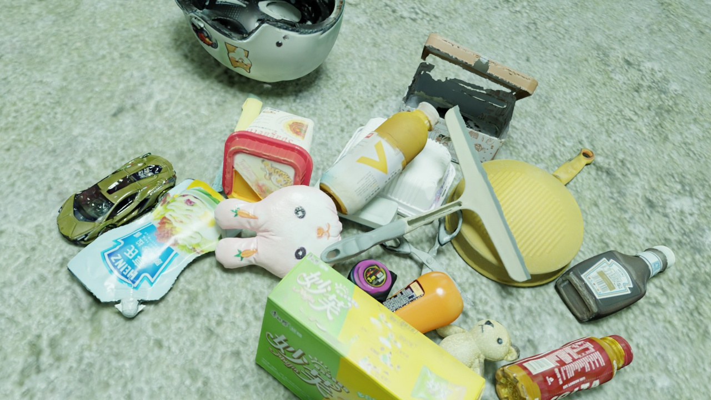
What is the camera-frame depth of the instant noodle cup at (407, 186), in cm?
76.8
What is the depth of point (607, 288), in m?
0.703
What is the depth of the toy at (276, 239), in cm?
63.8
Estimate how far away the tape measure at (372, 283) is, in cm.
64.6
